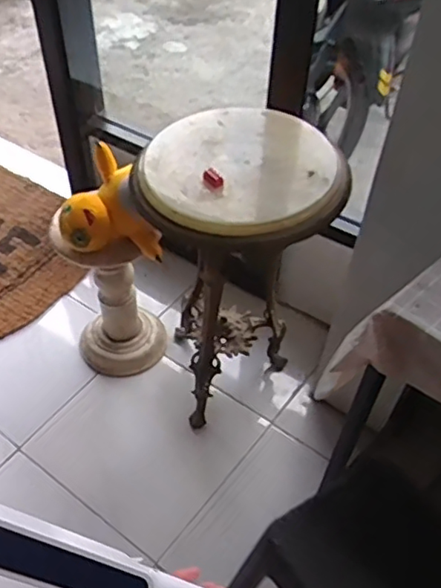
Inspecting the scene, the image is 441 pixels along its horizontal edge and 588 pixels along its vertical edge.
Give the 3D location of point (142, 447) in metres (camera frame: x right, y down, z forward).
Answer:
(-0.210, 0.411, 1.500)

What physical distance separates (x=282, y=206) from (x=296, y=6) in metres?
0.381

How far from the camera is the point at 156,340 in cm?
172.0

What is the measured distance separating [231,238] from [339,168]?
240 mm

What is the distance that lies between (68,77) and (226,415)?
3.751ft

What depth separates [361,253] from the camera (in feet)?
4.880

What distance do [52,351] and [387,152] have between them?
1113 millimetres

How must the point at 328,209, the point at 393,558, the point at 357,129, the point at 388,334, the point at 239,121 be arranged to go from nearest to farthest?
the point at 388,334 → the point at 393,558 → the point at 328,209 → the point at 239,121 → the point at 357,129

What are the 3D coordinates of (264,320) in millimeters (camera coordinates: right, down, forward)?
(112, 74, 1542)

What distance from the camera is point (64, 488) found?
1405 millimetres

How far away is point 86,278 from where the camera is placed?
1.803 meters

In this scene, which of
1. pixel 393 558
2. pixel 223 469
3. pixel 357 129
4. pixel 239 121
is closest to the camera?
pixel 393 558

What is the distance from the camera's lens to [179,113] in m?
2.759

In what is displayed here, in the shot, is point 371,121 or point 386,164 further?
point 371,121

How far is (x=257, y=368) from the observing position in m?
1.749

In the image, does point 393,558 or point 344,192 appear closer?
point 393,558

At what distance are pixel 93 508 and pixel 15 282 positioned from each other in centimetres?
85.3

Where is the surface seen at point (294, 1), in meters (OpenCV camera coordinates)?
(0.135, -0.556, 1.218)

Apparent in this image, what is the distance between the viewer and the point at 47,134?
2653mm

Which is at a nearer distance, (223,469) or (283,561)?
(283,561)

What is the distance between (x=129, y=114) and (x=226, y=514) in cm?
191.5

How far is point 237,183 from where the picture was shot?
44.29 inches

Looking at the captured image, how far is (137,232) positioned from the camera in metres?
1.311
